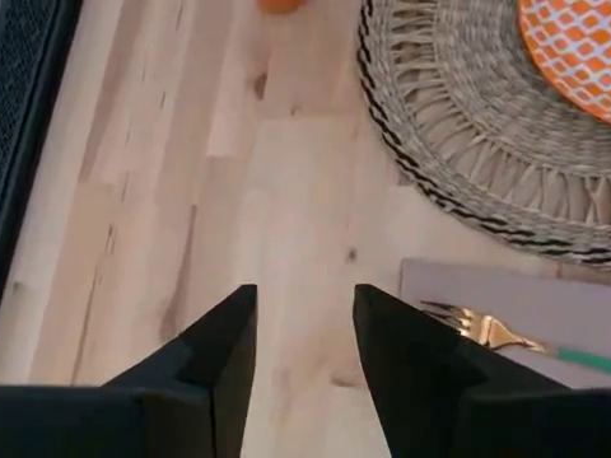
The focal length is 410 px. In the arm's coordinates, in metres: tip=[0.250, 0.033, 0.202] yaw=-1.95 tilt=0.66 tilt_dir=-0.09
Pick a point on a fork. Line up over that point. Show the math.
Fork: at (480, 326)
Spot straight below the gripper: (347, 334)
Gap right in the image ≈ 0.091 m
Gap up in the image ≈ 0.003 m
Image right, in the arm's axes = (cos(yaw), sin(yaw)) = (cos(-1.95), sin(-1.95)) = (-0.370, -0.929)
Image up, in the arm's axes = (-sin(yaw), cos(yaw)) = (0.929, -0.370)
Move = gap right × image right + gap up × image up = 0.091 × (-0.370, -0.929) + 0.003 × (0.929, -0.370) = (-0.031, -0.086) m
New position = tip + move = (0.250, 0.033) + (-0.031, -0.086) = (0.219, -0.053) m
Length of the move = √((-0.031)² + (-0.086)²) = 0.091 m
Lined up before moving (within 0.02 m)? 0.091 ≥ 0.02, so no
